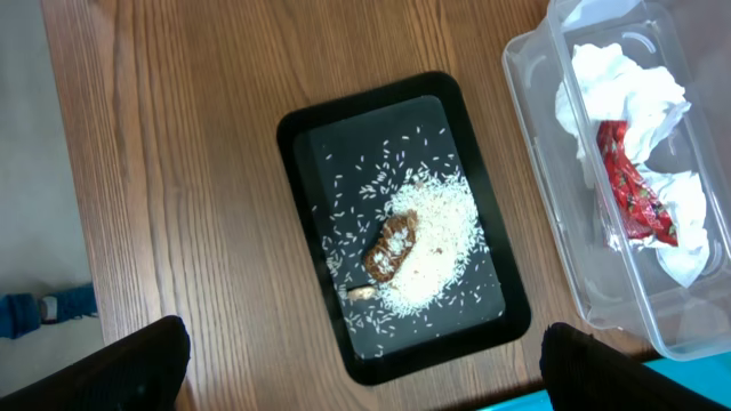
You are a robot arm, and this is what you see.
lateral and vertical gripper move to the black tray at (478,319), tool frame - 11.7 centimeters right, then 20.5 centimeters down.
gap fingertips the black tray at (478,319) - 32.8 centimeters.
